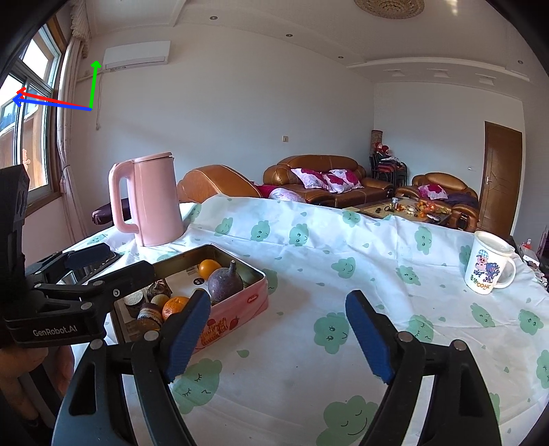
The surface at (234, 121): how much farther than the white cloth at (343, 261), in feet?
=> 6.6ft
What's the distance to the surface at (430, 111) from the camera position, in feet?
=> 9.2ft
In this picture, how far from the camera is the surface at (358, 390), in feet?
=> 0.5ft
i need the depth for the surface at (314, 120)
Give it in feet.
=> 10.1ft
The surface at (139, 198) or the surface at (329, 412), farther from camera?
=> the surface at (139, 198)
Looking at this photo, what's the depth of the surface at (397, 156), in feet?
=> 12.3ft
